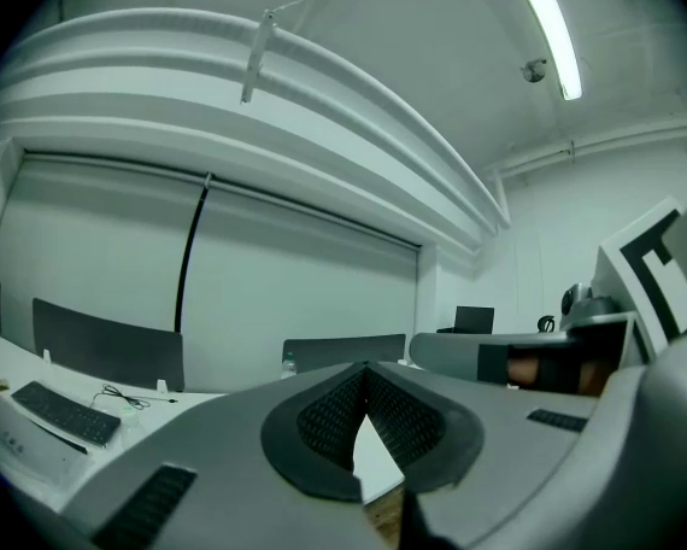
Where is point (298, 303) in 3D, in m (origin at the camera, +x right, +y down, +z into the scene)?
(-0.269, 0.168, 1.067)

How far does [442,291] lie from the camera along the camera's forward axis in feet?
4.98

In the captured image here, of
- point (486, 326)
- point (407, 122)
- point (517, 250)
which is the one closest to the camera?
point (407, 122)

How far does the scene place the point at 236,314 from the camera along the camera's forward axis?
89.1cm

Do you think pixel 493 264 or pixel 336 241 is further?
pixel 493 264

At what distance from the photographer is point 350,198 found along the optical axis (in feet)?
3.51

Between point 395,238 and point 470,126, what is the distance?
169.7cm

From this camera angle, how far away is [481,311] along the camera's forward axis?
3.513ft

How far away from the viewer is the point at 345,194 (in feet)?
3.47

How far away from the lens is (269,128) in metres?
0.76

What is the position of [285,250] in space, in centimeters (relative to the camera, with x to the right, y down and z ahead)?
(-34.6, -14.5, 105.5)

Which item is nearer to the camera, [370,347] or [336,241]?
[370,347]

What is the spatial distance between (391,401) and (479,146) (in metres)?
2.84

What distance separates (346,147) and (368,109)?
58.0cm

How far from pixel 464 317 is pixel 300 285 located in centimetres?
133.8

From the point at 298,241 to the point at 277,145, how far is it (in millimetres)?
574

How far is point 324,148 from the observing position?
35.23 inches

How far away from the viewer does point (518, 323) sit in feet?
4.79

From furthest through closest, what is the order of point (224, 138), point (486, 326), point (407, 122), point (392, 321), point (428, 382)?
point (392, 321) → point (486, 326) → point (224, 138) → point (407, 122) → point (428, 382)

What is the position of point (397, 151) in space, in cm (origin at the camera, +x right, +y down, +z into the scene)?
(27.6, -66.6, 83.5)

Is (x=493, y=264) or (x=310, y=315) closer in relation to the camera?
(x=310, y=315)

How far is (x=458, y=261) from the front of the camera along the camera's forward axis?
176.5 cm

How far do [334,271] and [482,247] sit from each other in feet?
6.59
